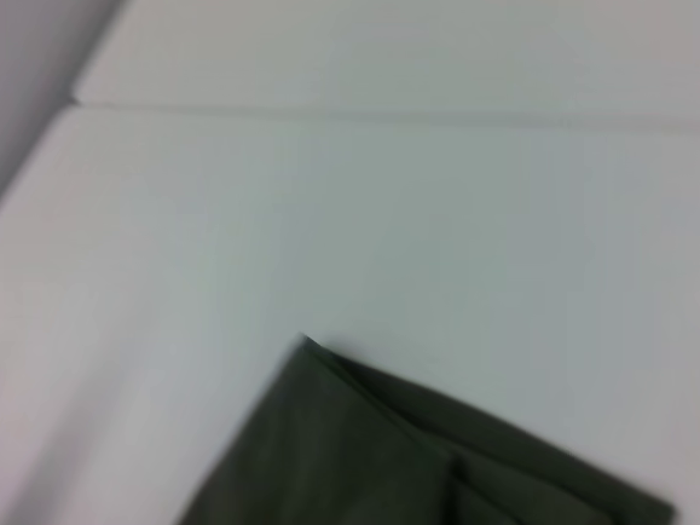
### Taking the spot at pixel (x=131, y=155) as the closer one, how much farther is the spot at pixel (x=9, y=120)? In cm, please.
12.0

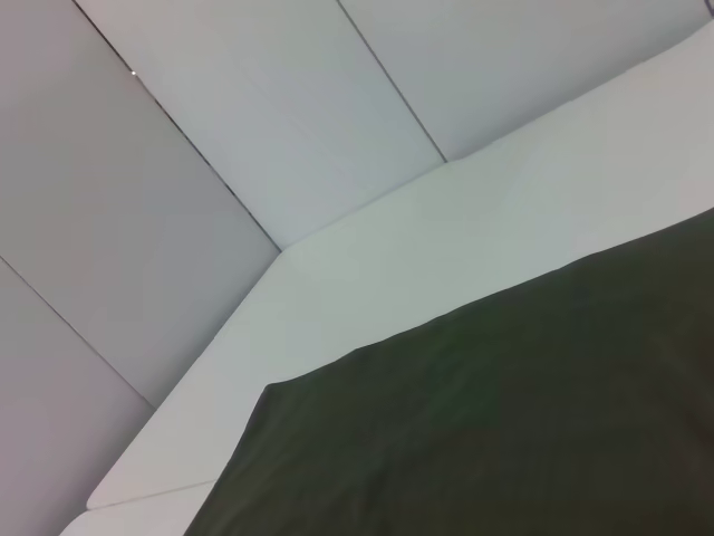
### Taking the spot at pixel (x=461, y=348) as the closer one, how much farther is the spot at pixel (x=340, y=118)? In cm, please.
48.7

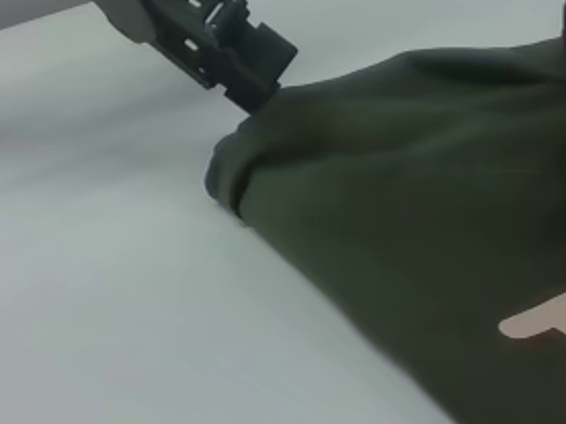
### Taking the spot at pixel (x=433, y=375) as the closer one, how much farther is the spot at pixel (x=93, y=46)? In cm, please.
36.9

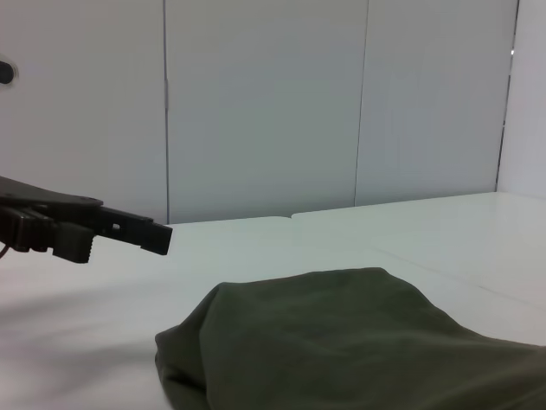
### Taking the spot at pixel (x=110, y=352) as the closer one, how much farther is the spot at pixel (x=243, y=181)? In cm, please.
51.9

